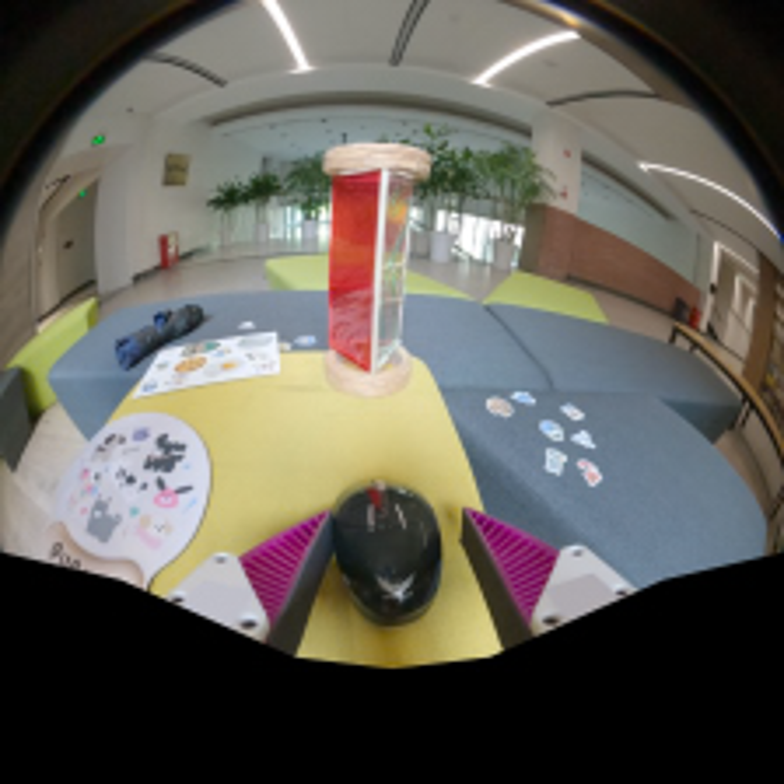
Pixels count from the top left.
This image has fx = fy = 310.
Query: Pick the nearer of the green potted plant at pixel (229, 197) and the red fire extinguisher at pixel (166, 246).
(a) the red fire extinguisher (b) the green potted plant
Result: a
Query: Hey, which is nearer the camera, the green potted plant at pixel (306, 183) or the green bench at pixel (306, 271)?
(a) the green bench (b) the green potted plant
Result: a
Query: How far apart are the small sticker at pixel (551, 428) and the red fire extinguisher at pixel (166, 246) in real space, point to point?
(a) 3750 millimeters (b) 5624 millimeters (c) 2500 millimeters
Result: b
